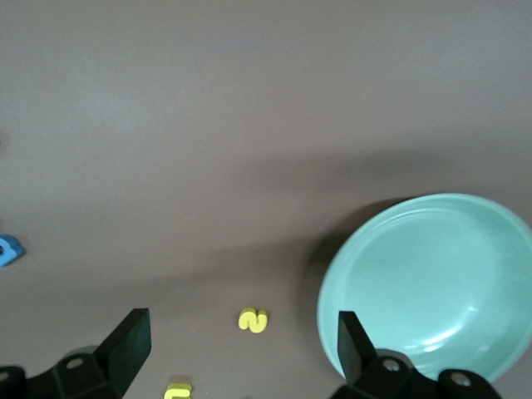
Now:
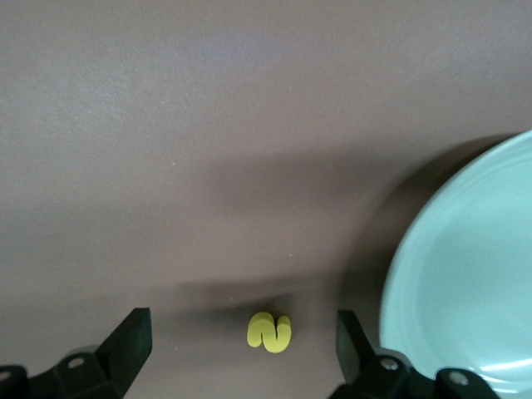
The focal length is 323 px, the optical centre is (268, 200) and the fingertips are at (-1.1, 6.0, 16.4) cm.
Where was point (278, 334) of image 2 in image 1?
[258, 321]
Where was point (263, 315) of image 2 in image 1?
[249, 309]
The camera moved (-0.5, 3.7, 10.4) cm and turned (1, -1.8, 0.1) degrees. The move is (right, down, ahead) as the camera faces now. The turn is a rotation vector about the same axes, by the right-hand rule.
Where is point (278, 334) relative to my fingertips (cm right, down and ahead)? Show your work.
In image 1: (258, 321)
Lens distortion: small, but the parallax is too slight for a reliable depth
Estimated depth: about 18.3 cm
Right of the camera = (x - centre x) * depth / focal length = (278 - 268) * 18.3 / 323 = 0.6 cm
Down from the camera = (y - centre y) * depth / focal length = (334 - 200) * 18.3 / 323 = 7.6 cm
Offset = (right, down, depth) - fingertips = (0.6, 7.6, 18.3) - (-1.1, 6.0, 16.4) = (1.7, 1.6, 1.9) cm
Between the fingers? no
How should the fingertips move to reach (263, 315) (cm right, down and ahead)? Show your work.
In image 1: (249, 309)
Lens distortion: small
Corrected for the turn = (249, 309) rotated by (-1, 1.8, -0.1) degrees = (259, 315)
Shift in x = 259 - 263 = -4 px, too small to triangulate
Estimated depth: about 18.5 cm
Right of the camera = (x - centre x) * depth / focal length = (263 - 268) * 18.5 / 323 = -0.3 cm
Down from the camera = (y - centre y) * depth / focal length = (315 - 200) * 18.5 / 323 = 6.6 cm
Offset = (right, down, depth) - fingertips = (-0.3, 6.6, 18.5) - (-1.1, 6.0, 16.4) = (0.8, 0.6, 2.1) cm
Between the fingers? no
